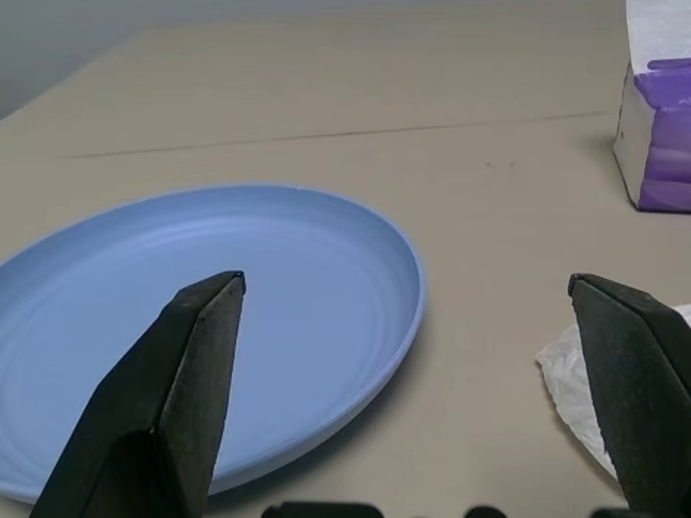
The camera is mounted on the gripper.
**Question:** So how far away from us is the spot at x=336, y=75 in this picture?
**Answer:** 57.4 centimetres

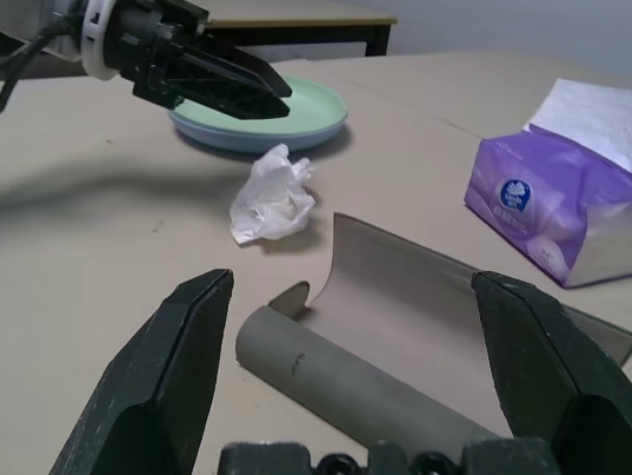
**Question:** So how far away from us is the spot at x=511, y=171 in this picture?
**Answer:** 33.9 centimetres

